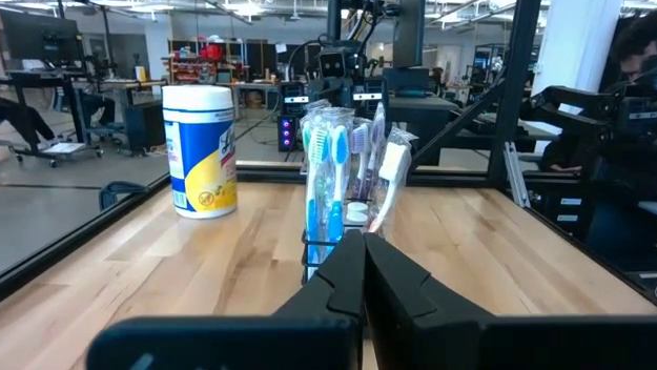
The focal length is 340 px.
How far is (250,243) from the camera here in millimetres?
404

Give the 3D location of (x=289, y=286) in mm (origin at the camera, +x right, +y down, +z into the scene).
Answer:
(-38, 101, 337)

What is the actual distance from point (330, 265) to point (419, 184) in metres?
0.517

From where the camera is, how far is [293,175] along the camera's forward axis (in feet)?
1.895

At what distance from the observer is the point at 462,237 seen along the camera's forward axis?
42.4 cm

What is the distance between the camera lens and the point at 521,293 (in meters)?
0.331

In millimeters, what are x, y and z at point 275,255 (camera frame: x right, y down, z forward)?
(-59, 80, 383)

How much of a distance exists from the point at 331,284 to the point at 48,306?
34.8 centimetres

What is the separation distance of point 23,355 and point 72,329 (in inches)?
1.21

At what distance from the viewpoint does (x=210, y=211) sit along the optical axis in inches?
17.67

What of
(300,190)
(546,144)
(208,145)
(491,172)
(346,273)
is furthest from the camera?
(546,144)

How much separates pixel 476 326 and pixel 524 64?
0.737 metres

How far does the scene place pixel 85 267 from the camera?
349 mm

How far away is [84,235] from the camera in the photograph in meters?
0.400

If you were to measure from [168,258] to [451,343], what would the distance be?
0.382 meters

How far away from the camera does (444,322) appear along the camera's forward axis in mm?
55

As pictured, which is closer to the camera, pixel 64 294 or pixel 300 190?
pixel 64 294

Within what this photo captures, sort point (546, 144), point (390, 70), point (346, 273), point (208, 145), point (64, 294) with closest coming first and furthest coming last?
point (346, 273) → point (64, 294) → point (208, 145) → point (546, 144) → point (390, 70)

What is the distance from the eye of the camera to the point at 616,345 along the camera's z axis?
0.116ft

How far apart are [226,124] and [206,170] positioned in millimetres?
64

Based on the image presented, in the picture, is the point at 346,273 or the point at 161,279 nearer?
the point at 346,273

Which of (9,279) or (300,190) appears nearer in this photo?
(9,279)

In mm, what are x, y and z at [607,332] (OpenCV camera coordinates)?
(29, 15, 35)
